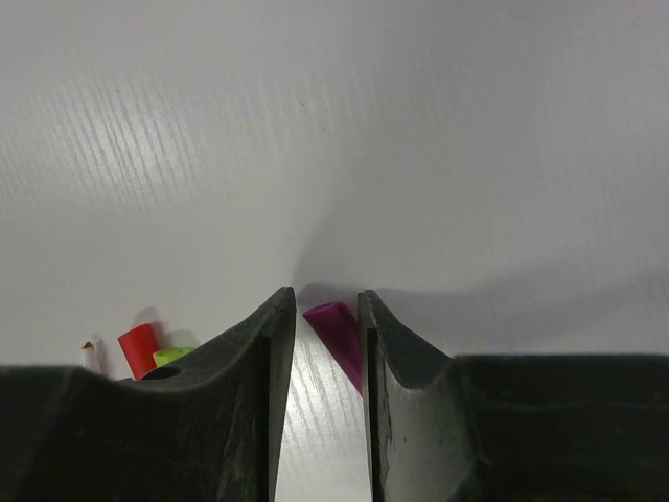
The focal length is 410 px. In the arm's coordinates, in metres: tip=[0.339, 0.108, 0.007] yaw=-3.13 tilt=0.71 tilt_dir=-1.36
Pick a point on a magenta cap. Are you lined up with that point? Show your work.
Magenta cap: at (332, 321)
Spot straight below the gripper: (334, 293)
Error right in the picture ≈ 0.001 m
Error up in the picture ≈ -0.009 m
Picture right, in the arm's axes = (cos(yaw), sin(yaw)) = (cos(-3.13), sin(-3.13)) = (-1.000, -0.012)
Picture up, in the arm's axes = (-sin(yaw), cos(yaw)) = (0.012, -1.000)
Move = error right * picture right + error up * picture up = 0.001 * (-1.000, -0.012) + (-0.009) * (0.012, -1.000) = (-0.001, 0.009) m
Target = tip + move = (0.339, 0.108) + (-0.001, 0.009) = (0.338, 0.117) m
Distance to move = sqrt((-0.001)^2 + 0.009^2) = 0.009 m
Lined up (within 0.02 m)? 0.009 < 0.02, so yes
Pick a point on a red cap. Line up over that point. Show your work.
Red cap: at (138, 342)
Spot straight below the gripper: (334, 293)
Error right in the picture ≈ -0.074 m
Error up in the picture ≈ -0.021 m
Picture right, in the arm's axes = (cos(yaw), sin(yaw)) = (cos(-3.13), sin(-3.13)) = (-1.000, -0.012)
Picture up, in the arm's axes = (-sin(yaw), cos(yaw)) = (0.012, -1.000)
Move = error right * picture right + error up * picture up = -0.074 * (-1.000, -0.012) + (-0.021) * (0.012, -1.000) = (0.074, 0.022) m
Target = tip + move = (0.339, 0.108) + (0.074, 0.022) = (0.413, 0.130) m
Distance to move = sqrt(0.074^2 + 0.022^2) = 0.077 m
Lined up before the move (within 0.02 m)? 0.077 >= 0.02, so no
